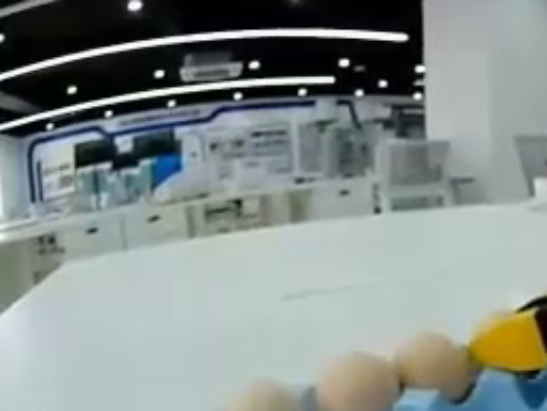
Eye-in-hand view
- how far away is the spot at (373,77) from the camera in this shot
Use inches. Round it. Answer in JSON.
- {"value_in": 256}
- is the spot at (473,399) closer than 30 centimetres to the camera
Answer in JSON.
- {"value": true}
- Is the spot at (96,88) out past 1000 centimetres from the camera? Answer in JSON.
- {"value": false}
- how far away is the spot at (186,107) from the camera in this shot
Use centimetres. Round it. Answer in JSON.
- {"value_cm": 662}
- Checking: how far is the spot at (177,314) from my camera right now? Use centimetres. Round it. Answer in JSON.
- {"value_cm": 52}
